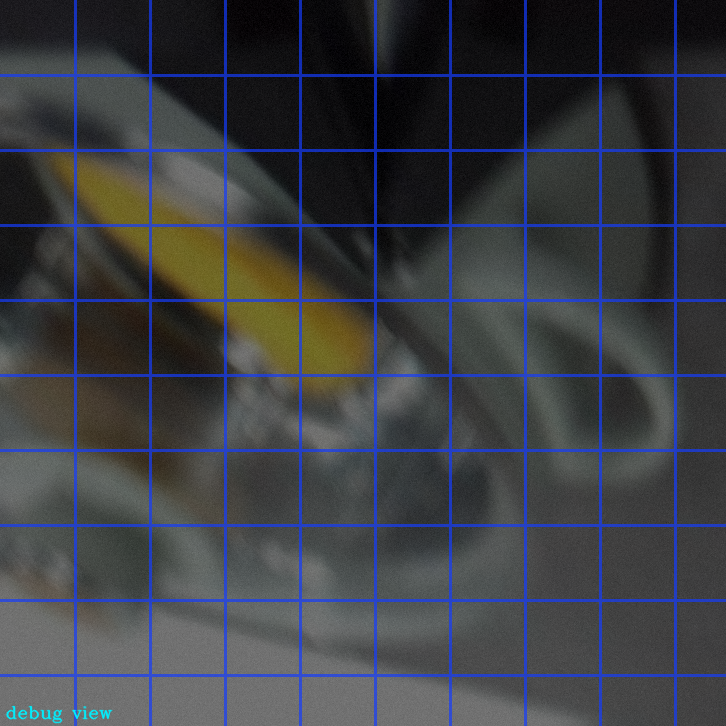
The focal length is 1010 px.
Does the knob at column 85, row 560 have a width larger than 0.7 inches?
Yes.

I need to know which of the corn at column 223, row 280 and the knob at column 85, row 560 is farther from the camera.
The corn.

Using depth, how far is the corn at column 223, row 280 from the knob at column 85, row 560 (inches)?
4.3 inches.

